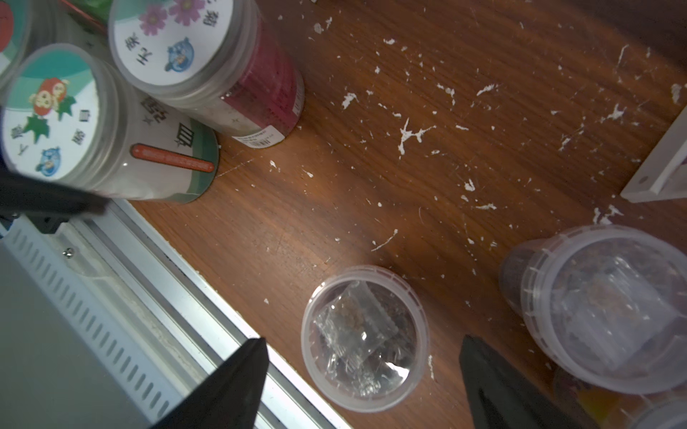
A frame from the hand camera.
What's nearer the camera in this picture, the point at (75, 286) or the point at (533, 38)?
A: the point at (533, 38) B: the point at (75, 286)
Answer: A
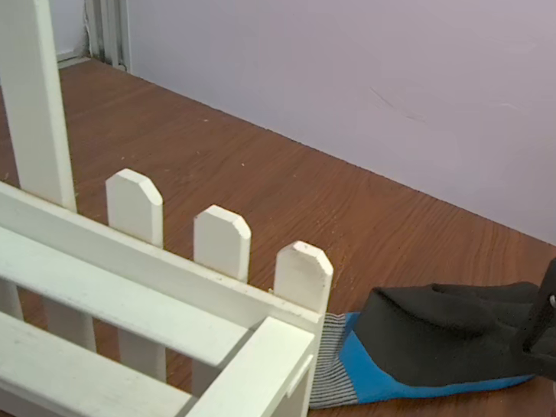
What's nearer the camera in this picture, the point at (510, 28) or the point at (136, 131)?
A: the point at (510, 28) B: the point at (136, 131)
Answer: A
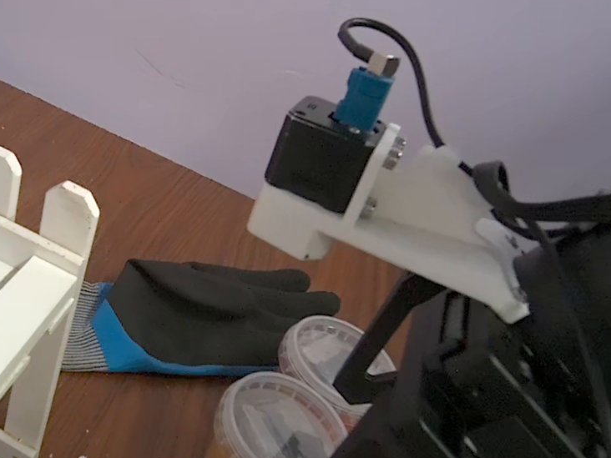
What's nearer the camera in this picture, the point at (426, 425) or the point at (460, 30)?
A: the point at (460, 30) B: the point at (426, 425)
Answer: B
